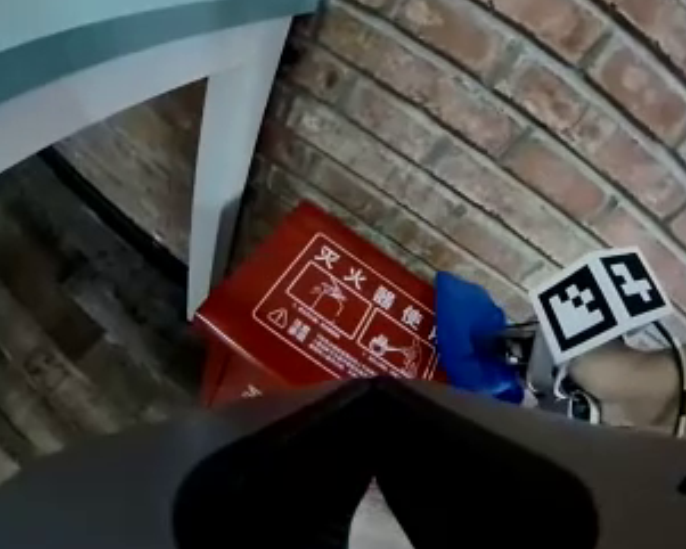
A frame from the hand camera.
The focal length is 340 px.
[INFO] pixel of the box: column 322, row 310
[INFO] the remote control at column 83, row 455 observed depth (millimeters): Not in this picture
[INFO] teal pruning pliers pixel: No teal pruning pliers visible
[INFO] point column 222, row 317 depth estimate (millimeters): 315
